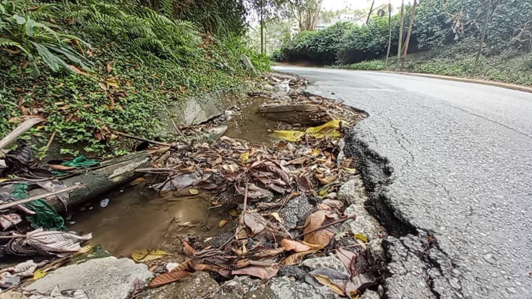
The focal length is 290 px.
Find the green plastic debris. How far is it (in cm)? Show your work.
Position in the image: (40, 210)
Edge pixels: (13, 186), (65, 230)
Apparent size = sqrt((65 - 13)**2 + (230 - 186)**2) = 68 px
Physical size ~ 24.8 cm
Distance = focal length * physical size / apparent size = 290 * 24.8 / 68 = 105.8 cm
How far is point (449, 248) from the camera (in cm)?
84.0
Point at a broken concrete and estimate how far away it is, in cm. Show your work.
Position in the image: (98, 278)
Edge pixels: (24, 288), (151, 276)
Apparent size = sqrt((151 - 24)**2 + (288 - 276)**2) = 128 px
Physical size ~ 37.4 cm
Distance = focal length * physical size / apparent size = 290 * 37.4 / 128 = 84.7 cm
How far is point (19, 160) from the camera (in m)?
1.213
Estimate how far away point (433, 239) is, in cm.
86.9
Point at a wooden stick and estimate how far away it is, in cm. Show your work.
Position in the image: (326, 226)
Edge pixels: (293, 237), (356, 215)
Apparent size = sqrt((356 - 293)**2 + (237 - 215)**2) = 67 px
Physical size ~ 23.2 cm
Distance = focal length * physical size / apparent size = 290 * 23.2 / 67 = 100.4 cm
